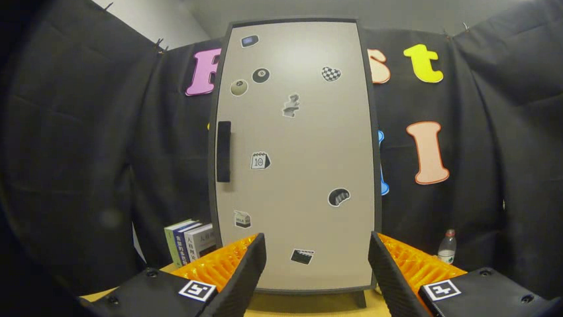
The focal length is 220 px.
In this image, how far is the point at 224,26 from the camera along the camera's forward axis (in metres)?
1.592

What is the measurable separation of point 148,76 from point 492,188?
6.373 feet

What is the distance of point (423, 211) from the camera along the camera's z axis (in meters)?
0.754

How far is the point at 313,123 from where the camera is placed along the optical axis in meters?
0.447

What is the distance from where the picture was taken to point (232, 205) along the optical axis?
458mm

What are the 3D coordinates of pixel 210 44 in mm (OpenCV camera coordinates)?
(-468, -766, 1097)

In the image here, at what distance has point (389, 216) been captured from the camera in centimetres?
79.8

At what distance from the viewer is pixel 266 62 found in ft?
1.555

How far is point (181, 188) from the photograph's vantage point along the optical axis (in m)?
0.998

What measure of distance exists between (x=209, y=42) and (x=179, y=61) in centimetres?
22.5

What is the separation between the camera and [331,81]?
17.60 inches

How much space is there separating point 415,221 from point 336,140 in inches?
25.87

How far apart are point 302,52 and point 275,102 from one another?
16.0cm

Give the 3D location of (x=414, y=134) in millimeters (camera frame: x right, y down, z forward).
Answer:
(535, -109, 760)

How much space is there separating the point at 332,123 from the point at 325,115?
2.5 centimetres

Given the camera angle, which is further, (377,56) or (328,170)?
(377,56)

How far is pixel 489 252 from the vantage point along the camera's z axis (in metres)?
0.530

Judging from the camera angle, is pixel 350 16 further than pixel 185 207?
No

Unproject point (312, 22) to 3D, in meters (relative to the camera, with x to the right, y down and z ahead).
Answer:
(0.062, -0.416, 0.468)

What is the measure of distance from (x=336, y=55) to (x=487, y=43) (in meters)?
0.902
